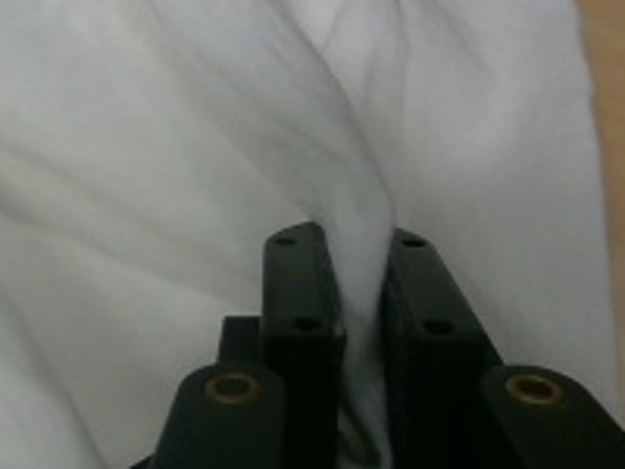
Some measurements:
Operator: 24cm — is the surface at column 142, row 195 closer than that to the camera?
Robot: yes
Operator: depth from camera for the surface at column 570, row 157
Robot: 11.6cm
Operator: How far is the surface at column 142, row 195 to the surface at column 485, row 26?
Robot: 7.5cm
